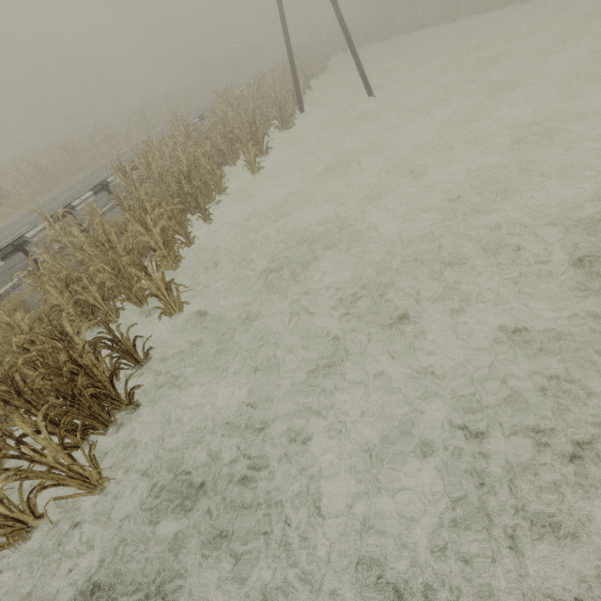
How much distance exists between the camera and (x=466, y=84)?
45.5 feet

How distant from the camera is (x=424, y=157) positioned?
367 inches

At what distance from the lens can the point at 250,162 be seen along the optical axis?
10.8 meters

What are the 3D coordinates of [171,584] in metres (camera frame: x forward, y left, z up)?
(3.12, 1.34, -2.95)

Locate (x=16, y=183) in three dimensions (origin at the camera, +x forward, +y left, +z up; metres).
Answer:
(20.55, 19.42, 7.99)

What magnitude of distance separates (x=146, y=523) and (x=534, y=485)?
430 cm

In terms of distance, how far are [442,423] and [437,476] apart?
24.3 inches

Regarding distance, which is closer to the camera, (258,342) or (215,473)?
(215,473)

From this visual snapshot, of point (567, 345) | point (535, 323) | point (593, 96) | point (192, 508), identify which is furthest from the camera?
point (593, 96)

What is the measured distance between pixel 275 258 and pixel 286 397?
372 centimetres

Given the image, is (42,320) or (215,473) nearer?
(215,473)

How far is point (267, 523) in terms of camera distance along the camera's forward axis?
331 centimetres

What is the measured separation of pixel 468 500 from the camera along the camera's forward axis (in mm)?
3035

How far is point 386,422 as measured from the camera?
12.5 ft

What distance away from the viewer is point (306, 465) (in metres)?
3.65

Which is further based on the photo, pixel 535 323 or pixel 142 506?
pixel 535 323

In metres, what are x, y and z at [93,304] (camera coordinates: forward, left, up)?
(6.02, 4.15, -0.08)

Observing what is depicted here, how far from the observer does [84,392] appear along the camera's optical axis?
3680 mm

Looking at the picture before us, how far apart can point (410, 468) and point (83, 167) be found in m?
26.0

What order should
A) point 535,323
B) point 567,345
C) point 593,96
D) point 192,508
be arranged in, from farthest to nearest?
1. point 593,96
2. point 535,323
3. point 567,345
4. point 192,508
